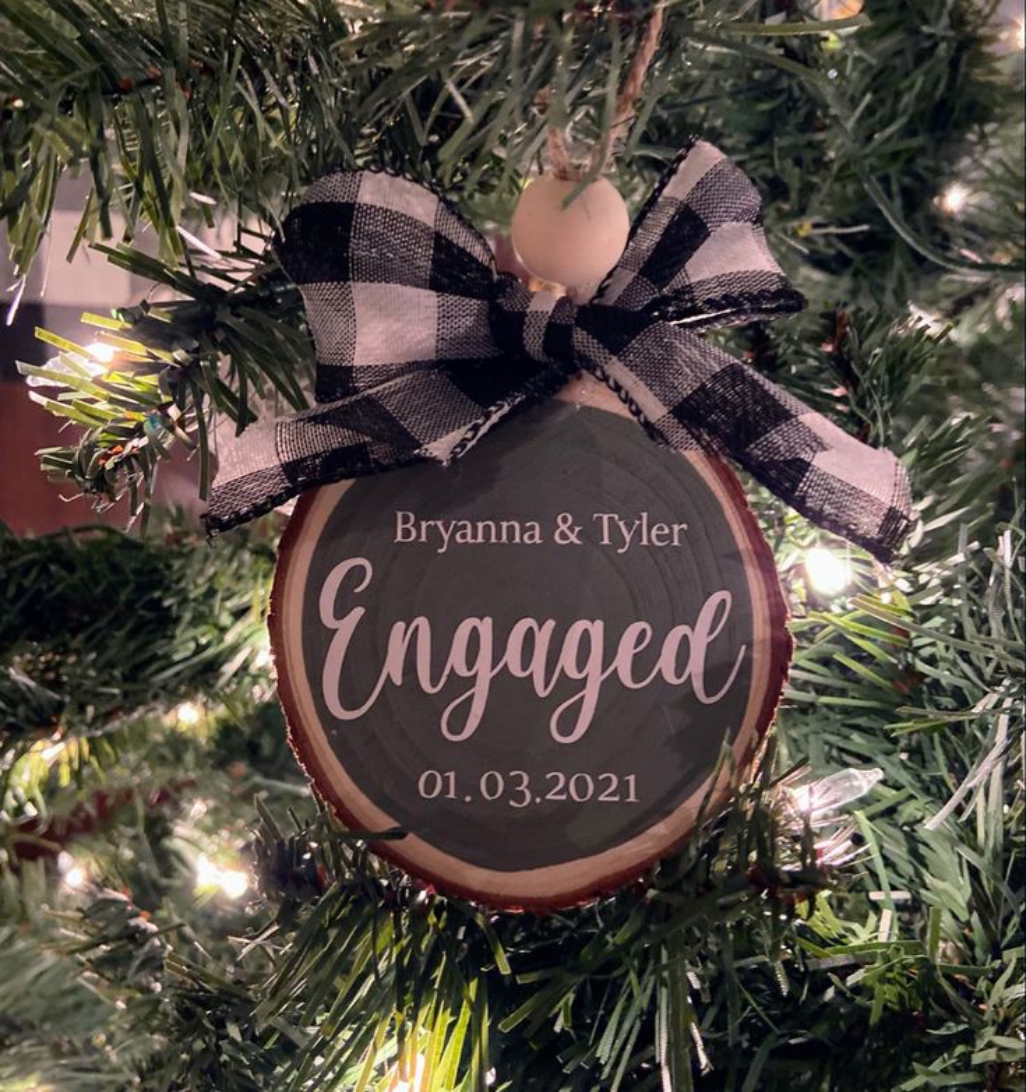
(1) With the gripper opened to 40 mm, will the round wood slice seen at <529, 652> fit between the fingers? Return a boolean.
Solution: False
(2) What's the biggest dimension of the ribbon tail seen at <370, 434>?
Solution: 59 mm
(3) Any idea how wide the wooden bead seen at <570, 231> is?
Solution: 19 mm
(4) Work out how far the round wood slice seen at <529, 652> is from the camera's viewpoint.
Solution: 242 mm
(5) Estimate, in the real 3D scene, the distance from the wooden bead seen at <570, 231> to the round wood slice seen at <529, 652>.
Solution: 69 mm
